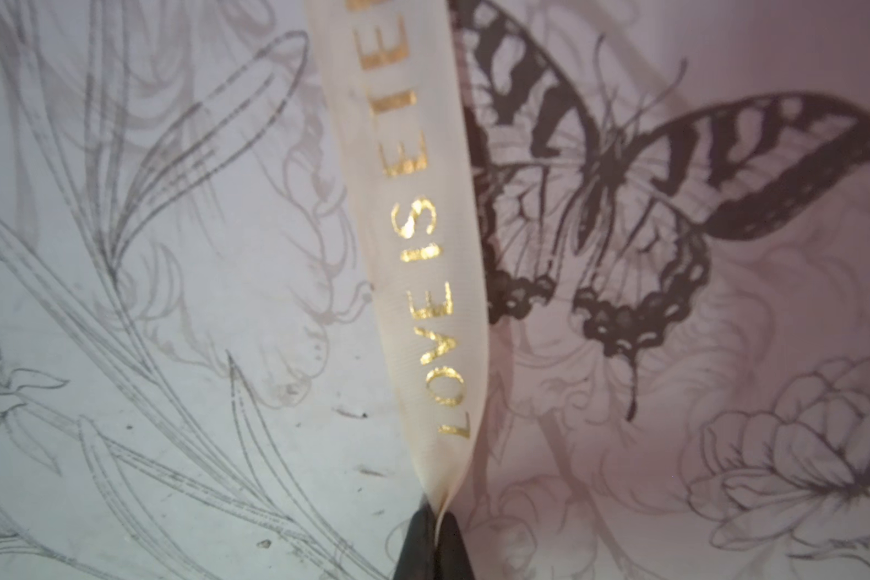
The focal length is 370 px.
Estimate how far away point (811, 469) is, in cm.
8.4
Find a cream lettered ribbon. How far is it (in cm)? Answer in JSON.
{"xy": [382, 42], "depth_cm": 6.6}
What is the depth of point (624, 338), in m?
0.078
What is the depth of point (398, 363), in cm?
8.3
